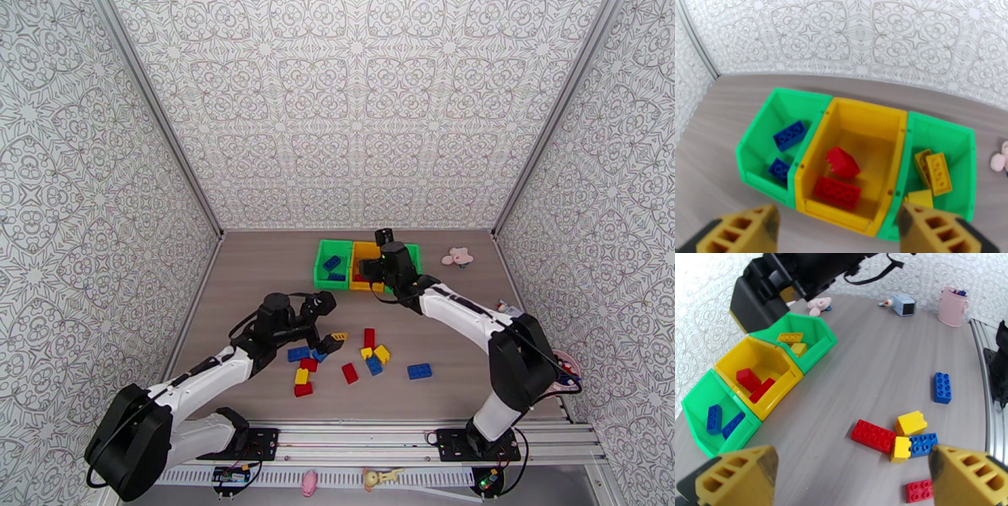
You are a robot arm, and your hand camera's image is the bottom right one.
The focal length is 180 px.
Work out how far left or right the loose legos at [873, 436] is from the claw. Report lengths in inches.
Right: 1.3 in.
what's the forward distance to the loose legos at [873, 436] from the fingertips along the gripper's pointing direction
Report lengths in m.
0.116 m.
